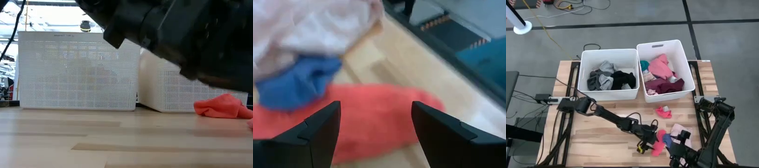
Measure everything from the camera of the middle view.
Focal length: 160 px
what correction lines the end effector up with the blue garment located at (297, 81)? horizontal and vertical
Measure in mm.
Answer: 66 mm left; 8 mm up
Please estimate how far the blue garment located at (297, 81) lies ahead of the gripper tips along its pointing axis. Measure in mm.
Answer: 32 mm
